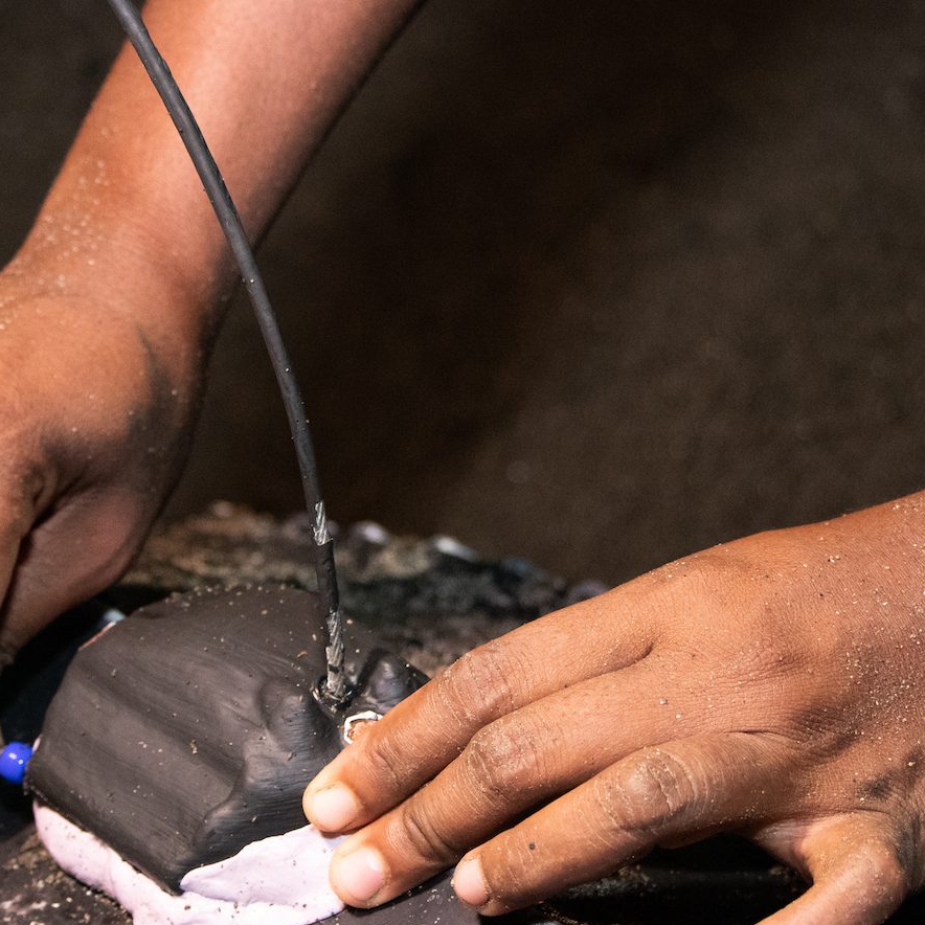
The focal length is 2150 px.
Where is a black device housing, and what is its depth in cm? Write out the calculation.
Pixel: (201, 724)
Edge pixels: (38, 799), (368, 640)
Size in the image = sqrt((368 - 38)^2 + (799 - 640)^2) = 366 px
Physical size ≈ 7.6 cm
Distance from the camera = focal length * physical size / size in the image = 2150 * 7.6 / 366 = 44.6 cm
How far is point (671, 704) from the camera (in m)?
0.403
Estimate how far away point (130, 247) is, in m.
0.536
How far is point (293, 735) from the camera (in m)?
0.429
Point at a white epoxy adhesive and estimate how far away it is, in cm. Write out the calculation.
Pixel: (205, 889)
Edge pixels: (52, 858), (341, 900)
Size in the image = sqrt((341 - 52)^2 + (900 - 858)^2) = 292 px
Physical size ≈ 5.9 cm
Distance from the camera = focal length * physical size / size in the image = 2150 * 5.9 / 292 = 43.4 cm
